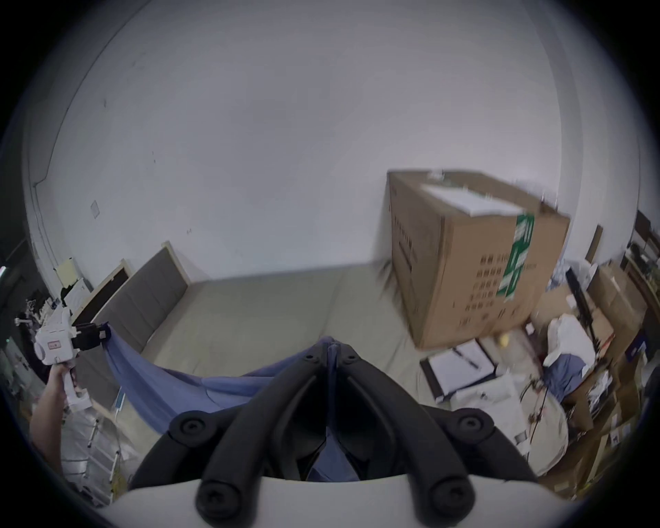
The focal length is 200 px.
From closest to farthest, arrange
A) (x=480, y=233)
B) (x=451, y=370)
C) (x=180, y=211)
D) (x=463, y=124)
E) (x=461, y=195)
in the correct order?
(x=480, y=233), (x=461, y=195), (x=451, y=370), (x=463, y=124), (x=180, y=211)

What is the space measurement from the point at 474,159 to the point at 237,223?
1391 millimetres

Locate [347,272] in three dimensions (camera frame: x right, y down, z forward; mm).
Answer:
(101, 43, 1090)

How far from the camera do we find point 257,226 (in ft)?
3.457

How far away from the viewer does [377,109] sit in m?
0.695

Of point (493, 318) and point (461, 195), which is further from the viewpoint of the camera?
point (493, 318)

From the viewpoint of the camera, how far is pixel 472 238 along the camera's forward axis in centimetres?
37.2

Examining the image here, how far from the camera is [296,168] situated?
2.871 feet

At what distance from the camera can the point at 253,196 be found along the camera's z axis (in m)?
0.956

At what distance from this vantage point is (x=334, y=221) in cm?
102.7

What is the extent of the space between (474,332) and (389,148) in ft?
2.844

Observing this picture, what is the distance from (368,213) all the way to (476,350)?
80.7 cm

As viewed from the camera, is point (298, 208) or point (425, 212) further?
point (298, 208)

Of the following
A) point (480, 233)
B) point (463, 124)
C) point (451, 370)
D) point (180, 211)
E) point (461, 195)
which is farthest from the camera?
point (180, 211)

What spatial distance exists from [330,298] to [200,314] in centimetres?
78.4

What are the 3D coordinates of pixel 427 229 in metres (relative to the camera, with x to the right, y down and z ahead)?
(0.262, -0.092, 0.475)

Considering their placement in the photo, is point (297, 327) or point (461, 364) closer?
point (461, 364)

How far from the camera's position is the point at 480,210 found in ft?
1.146

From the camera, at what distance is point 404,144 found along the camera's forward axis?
778 mm

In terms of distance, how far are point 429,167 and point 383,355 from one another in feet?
2.936

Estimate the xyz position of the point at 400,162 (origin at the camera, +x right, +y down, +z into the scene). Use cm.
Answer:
(34.5, -49.8, 82.9)

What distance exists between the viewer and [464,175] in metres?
0.712

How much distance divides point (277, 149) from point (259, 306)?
0.795 m
